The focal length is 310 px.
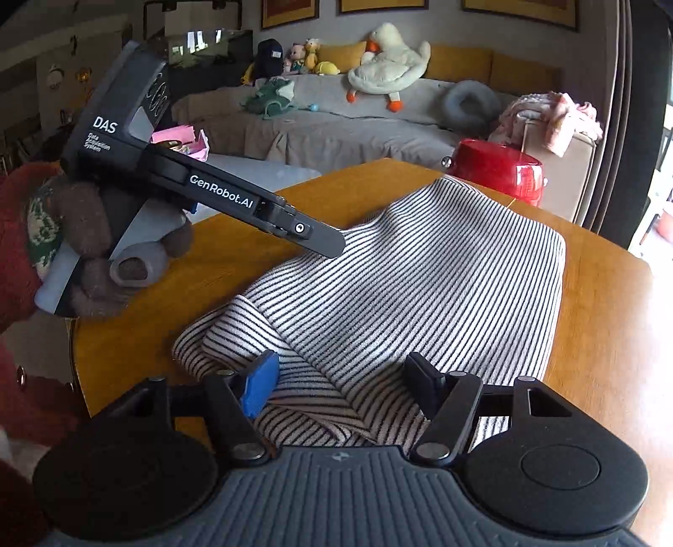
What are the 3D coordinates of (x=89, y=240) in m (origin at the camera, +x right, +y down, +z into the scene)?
(-0.148, -0.026, 0.139)

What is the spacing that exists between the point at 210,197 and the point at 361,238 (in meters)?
0.135

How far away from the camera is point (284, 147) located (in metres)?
1.438

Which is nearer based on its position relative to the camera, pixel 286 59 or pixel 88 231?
pixel 88 231

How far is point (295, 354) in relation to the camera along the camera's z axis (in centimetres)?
16.7

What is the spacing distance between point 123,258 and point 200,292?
95 mm

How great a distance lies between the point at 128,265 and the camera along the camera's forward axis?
0.513 ft

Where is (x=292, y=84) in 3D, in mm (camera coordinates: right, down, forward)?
(-352, -1454, 1919)

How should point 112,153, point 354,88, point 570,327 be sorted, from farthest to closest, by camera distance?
point 354,88, point 570,327, point 112,153

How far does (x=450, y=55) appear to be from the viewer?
1344mm

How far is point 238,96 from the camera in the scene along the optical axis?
204.2 cm

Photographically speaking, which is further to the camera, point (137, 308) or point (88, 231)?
point (137, 308)

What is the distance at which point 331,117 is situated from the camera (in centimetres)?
156.6

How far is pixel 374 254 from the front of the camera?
0.236 m

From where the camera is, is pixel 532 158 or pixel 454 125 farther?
pixel 454 125

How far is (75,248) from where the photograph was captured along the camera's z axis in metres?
0.139

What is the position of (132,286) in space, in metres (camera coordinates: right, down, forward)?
(-0.127, 0.001, 0.161)

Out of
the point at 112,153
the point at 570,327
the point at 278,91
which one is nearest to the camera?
the point at 112,153

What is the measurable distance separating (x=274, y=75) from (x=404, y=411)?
2664mm

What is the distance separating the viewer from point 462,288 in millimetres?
208

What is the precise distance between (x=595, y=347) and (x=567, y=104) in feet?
2.896

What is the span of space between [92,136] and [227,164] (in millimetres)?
954

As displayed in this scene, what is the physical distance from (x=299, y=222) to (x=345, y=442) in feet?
0.388
